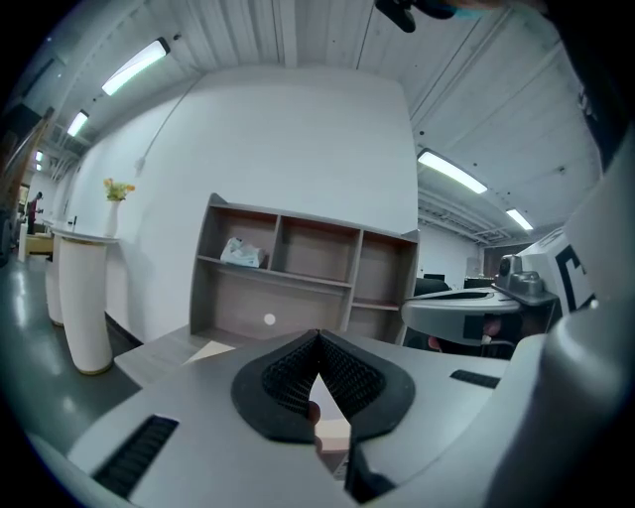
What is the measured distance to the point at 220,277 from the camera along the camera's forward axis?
0.62 metres

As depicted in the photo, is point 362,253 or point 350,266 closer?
point 350,266

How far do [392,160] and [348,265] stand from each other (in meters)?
0.68

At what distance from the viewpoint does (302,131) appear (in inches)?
28.02

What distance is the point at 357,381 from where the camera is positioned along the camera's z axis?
0.203 feet

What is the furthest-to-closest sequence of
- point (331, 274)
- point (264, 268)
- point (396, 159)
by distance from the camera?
point (396, 159), point (331, 274), point (264, 268)

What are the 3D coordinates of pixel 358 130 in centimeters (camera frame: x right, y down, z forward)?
(25.3, -75.4, 73.4)

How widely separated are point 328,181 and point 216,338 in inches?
35.12

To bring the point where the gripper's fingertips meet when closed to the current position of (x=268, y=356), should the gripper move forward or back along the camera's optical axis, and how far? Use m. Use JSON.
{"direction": "back", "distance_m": 0.044}

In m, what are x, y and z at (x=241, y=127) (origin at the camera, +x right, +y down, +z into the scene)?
(-0.462, -0.786, 0.698)

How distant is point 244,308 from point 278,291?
0.18 metres

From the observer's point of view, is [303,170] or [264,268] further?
[303,170]

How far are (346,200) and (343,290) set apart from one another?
42.0 centimetres

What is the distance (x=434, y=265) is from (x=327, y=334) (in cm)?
444.7

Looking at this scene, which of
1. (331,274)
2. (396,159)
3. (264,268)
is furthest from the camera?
(396,159)

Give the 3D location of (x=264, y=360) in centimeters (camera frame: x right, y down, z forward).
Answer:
(-2.5, 5.1, 6.1)

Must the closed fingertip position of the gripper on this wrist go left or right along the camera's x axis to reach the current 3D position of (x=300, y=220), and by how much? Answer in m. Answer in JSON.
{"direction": "left", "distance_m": 0.072}

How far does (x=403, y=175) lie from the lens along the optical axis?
72.6 centimetres

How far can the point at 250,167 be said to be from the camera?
0.68 metres

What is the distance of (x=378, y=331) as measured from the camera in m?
0.63

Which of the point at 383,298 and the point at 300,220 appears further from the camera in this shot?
the point at 383,298

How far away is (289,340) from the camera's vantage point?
0.09 m

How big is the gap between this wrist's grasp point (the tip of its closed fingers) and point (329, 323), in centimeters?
58.6

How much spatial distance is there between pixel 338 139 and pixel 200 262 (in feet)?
3.06

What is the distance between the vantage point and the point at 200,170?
667 mm

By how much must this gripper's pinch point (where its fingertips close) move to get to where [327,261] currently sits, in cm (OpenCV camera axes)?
(4.1, -2.4, 54.5)

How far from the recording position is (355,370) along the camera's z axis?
0.212ft
